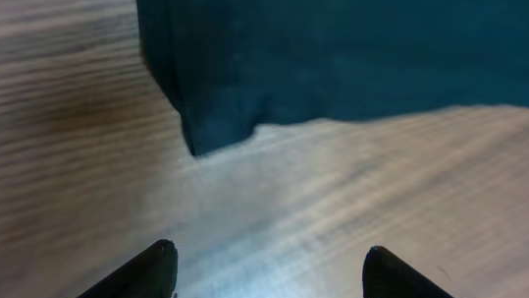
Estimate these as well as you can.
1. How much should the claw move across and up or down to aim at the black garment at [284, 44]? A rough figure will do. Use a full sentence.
Relative to where the gripper currently aims, the black garment at [284, 44] lies 1 cm right and 5 cm up.
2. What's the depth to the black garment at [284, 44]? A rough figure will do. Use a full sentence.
Along the camera's viewing axis, the black garment at [284, 44] is 15 cm out.
